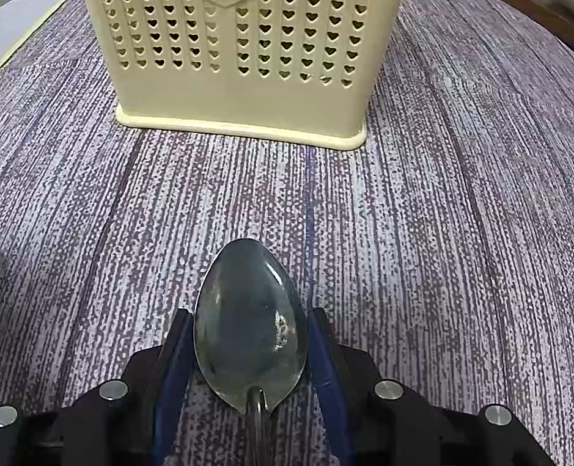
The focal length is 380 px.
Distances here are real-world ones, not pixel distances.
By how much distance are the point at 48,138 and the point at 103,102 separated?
1.51 inches

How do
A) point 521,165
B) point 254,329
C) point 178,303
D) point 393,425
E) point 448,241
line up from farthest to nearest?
point 521,165
point 448,241
point 178,303
point 254,329
point 393,425

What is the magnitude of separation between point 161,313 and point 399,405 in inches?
3.50

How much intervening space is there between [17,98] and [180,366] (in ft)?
0.721

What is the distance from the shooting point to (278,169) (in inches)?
6.66

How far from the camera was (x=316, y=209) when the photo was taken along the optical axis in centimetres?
15.8

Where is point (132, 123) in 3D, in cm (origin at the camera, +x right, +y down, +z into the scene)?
(-7.9, -5.7, 17.6)

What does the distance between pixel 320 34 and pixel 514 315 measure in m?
0.139

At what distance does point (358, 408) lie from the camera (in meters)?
0.075

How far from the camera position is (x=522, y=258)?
15.3 cm

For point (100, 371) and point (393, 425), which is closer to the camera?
point (393, 425)

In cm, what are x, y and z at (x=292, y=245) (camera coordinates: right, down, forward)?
(0.2, 0.5, 14.7)

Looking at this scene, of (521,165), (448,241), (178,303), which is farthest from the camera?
(521,165)

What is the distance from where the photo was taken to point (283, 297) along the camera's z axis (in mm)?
113

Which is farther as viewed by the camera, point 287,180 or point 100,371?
point 287,180

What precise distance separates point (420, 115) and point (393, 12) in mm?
89

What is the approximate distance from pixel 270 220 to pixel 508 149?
0.154 meters

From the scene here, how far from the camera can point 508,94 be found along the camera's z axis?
228 mm

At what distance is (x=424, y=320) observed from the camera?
134 millimetres

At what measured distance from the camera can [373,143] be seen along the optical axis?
18.5 cm

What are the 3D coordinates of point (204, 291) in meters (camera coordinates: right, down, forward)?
(-0.026, 0.019, 0.116)

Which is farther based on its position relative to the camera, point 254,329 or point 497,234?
point 497,234

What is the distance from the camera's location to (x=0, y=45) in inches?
9.32
